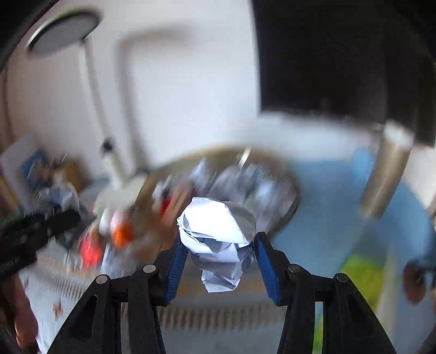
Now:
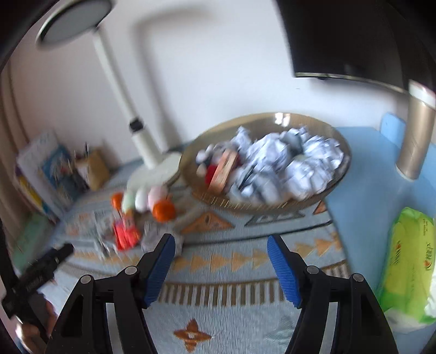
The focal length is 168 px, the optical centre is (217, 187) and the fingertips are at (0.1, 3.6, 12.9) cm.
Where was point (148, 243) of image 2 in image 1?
[108, 263]
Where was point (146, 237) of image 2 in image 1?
[106, 258]
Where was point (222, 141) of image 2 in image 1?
[184, 171]
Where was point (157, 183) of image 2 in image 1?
[122, 204]
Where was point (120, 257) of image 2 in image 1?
[84, 273]
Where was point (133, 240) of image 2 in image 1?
[96, 259]
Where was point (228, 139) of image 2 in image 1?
[190, 169]
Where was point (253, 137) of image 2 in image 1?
[214, 169]
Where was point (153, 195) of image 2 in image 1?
[115, 219]
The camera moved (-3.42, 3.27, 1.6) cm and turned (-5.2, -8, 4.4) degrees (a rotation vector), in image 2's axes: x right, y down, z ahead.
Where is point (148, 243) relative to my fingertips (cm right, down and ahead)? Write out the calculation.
Match in image 1: (108, 263)
Lens distortion: too large to triangulate
Estimated depth ≈ 19.4 cm
Right of the camera ≈ -8.8 cm
Down from the camera ≈ 7.0 cm
From the fingertips = (right, down, depth) - fingertips = (-8.8, 7.0, 19.4) - (0.1, 3.6, 12.9) = (-8.9, 3.4, 6.5) cm
Would closing now pinch that exact spot? no
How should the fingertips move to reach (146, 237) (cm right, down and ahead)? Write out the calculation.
Match in image 1: (106, 258)
Lens distortion: too large to triangulate
Estimated depth ≈ 20.0 cm
Right of the camera ≈ -9.3 cm
Down from the camera ≈ 6.5 cm
From the fingertips = (right, down, depth) - fingertips = (-9.3, 6.5, 20.0) - (0.1, 3.6, 12.9) = (-9.4, 2.9, 7.1) cm
Would closing now pinch that exact spot? no
